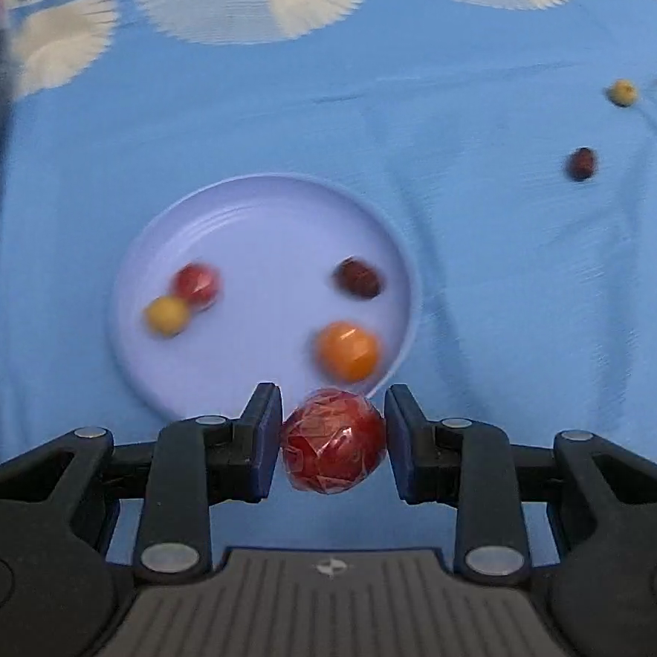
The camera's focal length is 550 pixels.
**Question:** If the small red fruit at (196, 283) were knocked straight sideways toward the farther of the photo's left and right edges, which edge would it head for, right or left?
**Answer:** Right.

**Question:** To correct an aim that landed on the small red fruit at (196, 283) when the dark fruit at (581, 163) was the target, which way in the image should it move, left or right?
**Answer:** Right.

